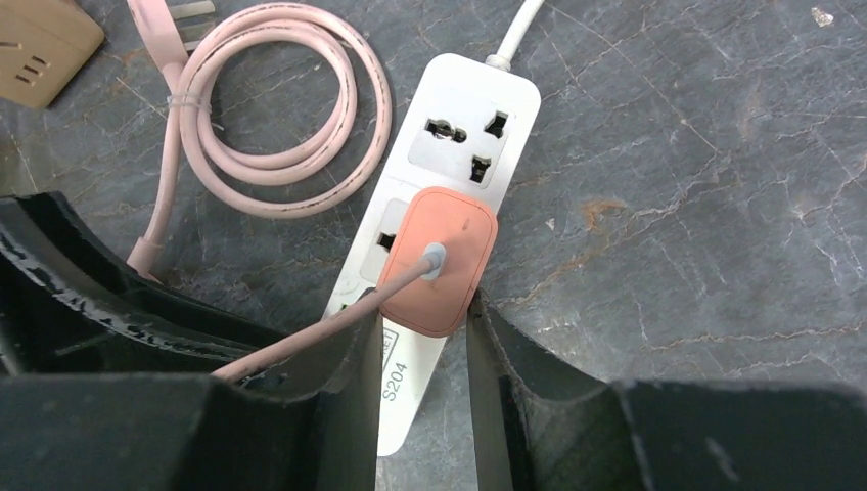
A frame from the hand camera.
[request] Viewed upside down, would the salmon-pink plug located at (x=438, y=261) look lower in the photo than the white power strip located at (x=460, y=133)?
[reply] no
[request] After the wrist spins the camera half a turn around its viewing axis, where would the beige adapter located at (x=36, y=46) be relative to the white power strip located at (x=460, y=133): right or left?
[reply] right
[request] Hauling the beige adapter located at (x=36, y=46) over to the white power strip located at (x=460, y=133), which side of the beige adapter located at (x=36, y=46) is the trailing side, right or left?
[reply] left
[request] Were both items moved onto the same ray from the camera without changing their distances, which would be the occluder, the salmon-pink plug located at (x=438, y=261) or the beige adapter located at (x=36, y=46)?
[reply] the salmon-pink plug
